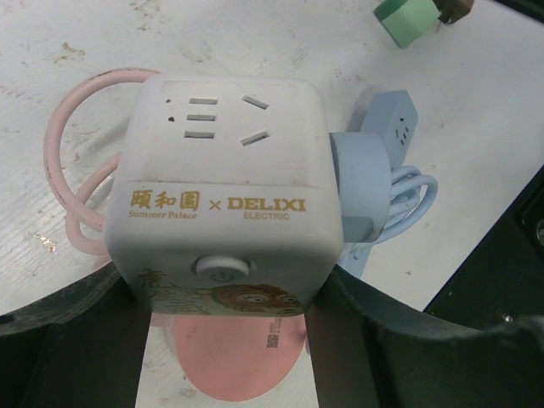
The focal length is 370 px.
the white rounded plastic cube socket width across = 5.2 centimeters
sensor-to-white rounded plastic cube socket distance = 8.3 centimeters
